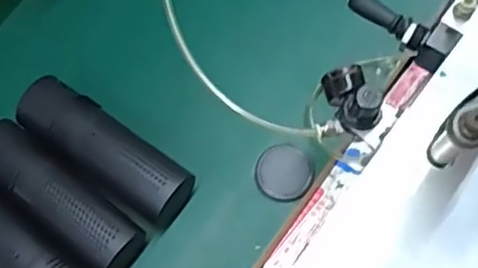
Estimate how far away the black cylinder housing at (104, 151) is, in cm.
52.9
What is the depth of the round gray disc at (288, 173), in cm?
53.9
